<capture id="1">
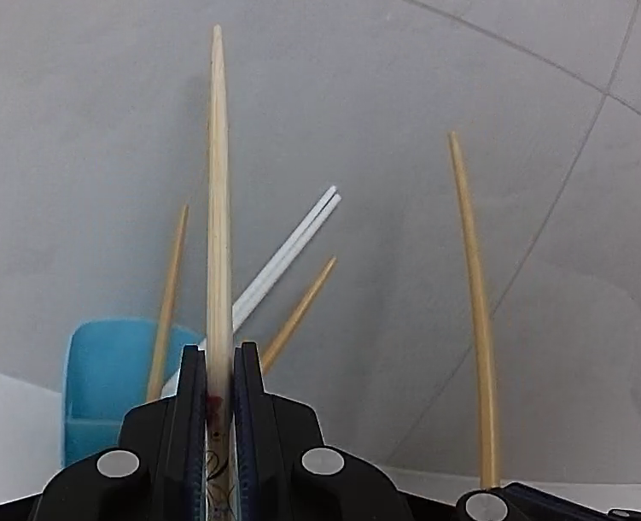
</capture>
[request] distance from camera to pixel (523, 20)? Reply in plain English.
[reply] The camera is 249 mm from pixel (523, 20).
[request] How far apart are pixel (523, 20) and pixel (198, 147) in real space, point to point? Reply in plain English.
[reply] approx 193 mm
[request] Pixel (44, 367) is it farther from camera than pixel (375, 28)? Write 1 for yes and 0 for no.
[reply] 1
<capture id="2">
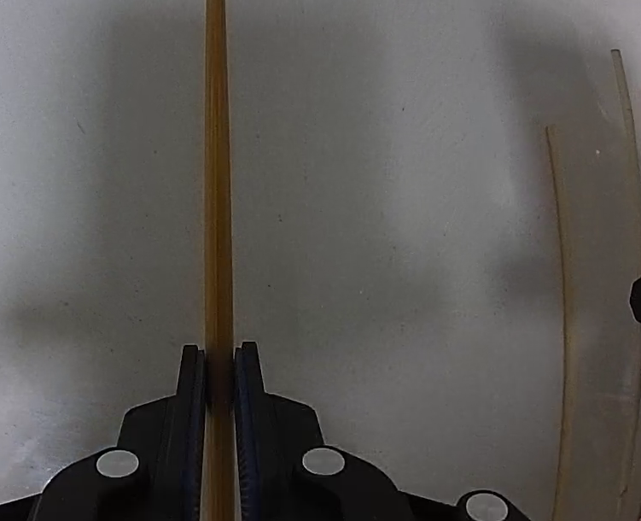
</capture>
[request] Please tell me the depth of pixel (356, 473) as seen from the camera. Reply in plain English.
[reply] Around 76 mm.
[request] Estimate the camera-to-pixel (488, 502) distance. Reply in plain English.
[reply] It's roughly 71 mm from the lens.
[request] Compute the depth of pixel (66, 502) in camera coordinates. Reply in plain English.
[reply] About 61 mm from the camera.
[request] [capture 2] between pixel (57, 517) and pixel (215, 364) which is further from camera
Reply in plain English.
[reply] The farther one is pixel (215, 364).
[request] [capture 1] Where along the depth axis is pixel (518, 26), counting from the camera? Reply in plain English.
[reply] 251 mm or so.
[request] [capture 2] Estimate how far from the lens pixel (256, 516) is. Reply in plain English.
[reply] Somewhere near 71 mm.
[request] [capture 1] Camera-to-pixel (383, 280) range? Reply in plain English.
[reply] I'd say 337 mm.
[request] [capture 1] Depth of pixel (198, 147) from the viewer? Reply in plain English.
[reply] 276 mm.
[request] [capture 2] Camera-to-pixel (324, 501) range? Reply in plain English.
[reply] 72 mm or so.
